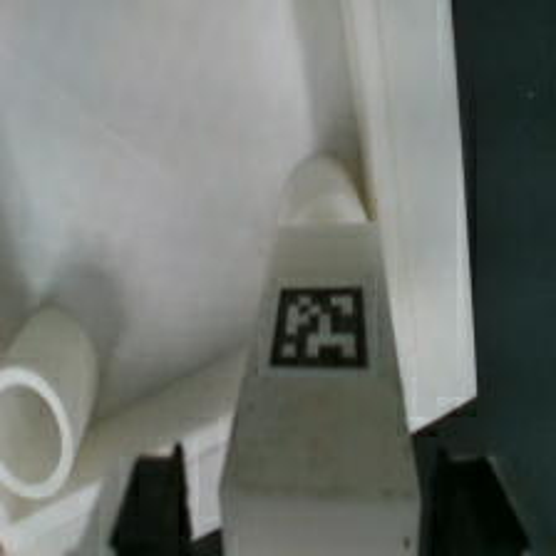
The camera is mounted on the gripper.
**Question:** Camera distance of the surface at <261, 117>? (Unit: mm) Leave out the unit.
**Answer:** 143

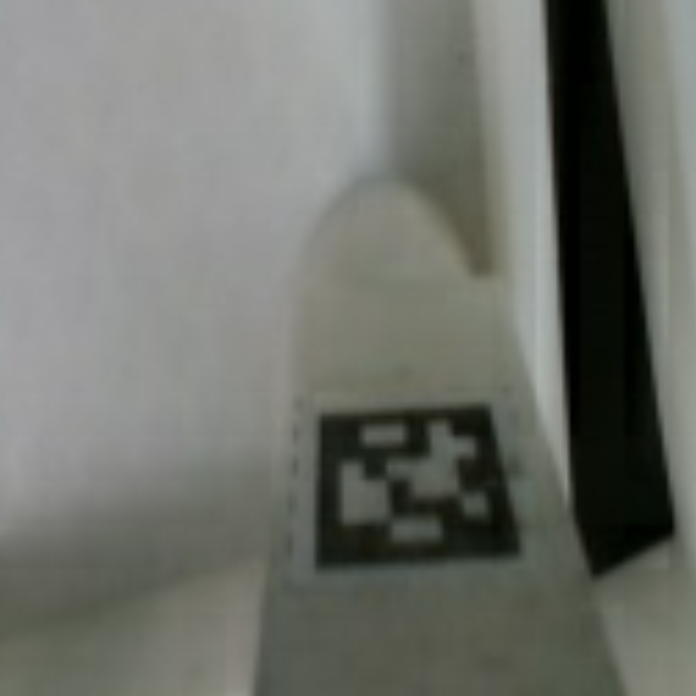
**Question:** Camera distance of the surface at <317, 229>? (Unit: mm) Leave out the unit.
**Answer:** 145

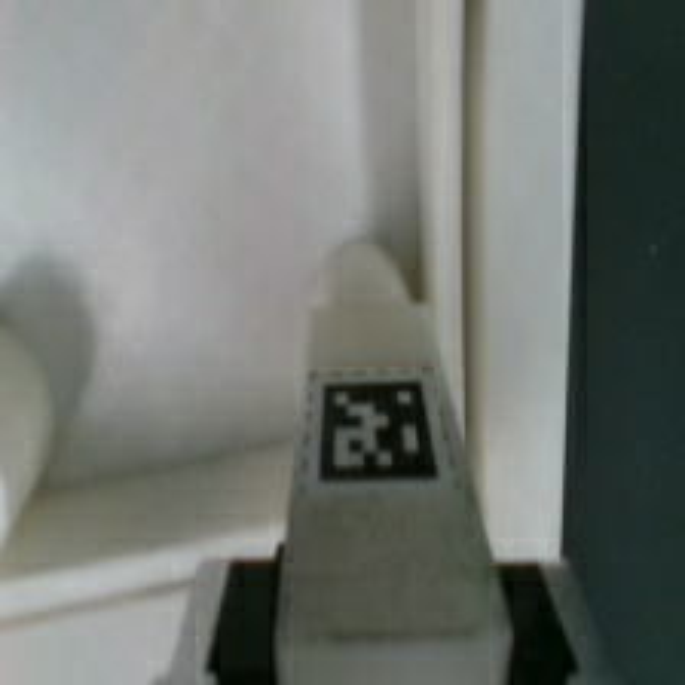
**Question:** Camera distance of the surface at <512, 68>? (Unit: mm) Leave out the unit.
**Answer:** 110

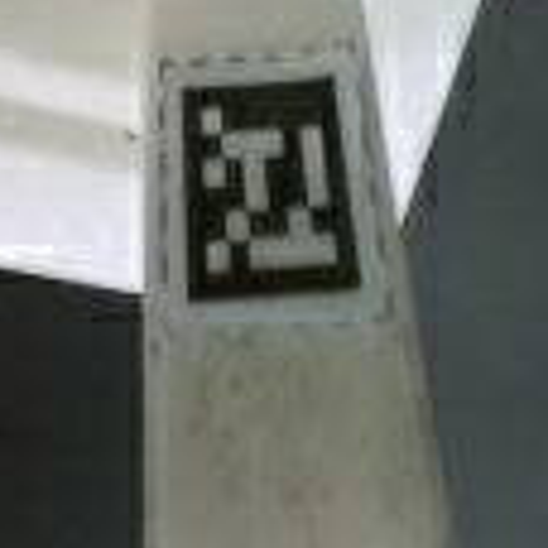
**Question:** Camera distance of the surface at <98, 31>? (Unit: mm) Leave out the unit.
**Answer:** 146

